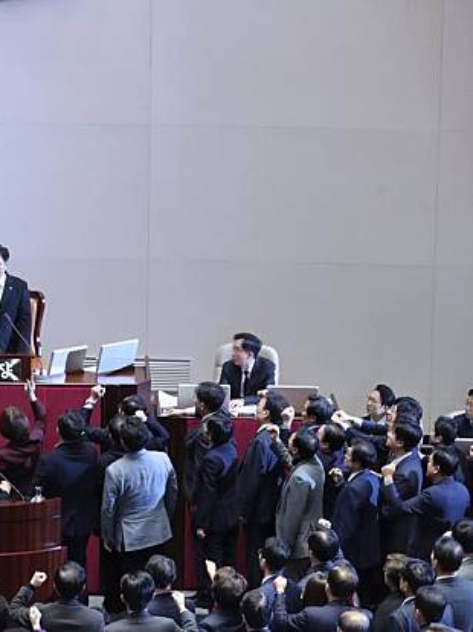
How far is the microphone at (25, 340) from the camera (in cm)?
2142.2
